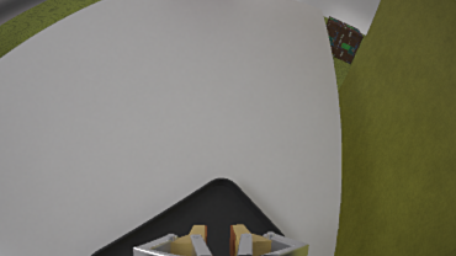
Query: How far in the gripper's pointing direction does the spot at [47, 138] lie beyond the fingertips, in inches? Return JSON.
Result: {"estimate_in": 7}
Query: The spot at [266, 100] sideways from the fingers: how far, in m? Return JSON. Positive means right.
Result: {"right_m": 0.12}
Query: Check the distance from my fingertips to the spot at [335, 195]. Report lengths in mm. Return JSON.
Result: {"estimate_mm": 259}
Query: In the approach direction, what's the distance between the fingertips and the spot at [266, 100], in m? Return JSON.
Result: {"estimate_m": 0.29}
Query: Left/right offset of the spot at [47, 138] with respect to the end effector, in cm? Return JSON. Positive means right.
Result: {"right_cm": -28}
